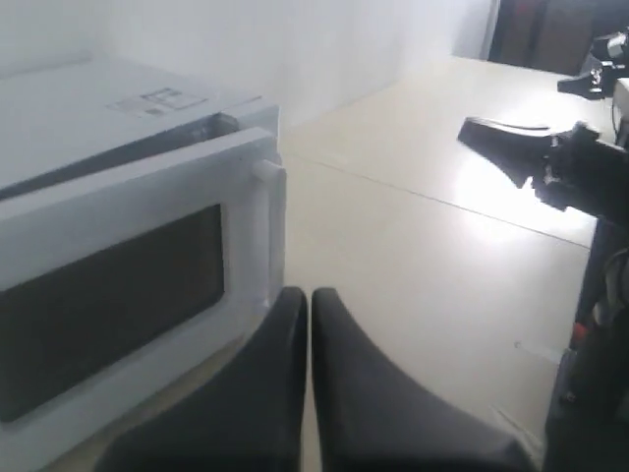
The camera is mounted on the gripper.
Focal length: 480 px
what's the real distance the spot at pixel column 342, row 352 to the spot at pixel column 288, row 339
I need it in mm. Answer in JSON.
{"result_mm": 11}

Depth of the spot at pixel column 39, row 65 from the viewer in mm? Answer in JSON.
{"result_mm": 608}

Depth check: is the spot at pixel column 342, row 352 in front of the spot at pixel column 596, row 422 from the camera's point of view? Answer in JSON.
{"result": true}

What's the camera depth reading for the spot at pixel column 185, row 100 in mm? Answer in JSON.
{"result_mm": 534}

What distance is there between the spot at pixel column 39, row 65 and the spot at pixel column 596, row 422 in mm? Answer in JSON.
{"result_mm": 740}

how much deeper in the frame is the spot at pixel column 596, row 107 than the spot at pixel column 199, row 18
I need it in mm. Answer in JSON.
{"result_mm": 663}

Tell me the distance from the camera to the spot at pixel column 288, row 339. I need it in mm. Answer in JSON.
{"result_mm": 87}

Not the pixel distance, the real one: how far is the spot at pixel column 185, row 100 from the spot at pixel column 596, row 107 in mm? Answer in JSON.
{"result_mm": 1359}

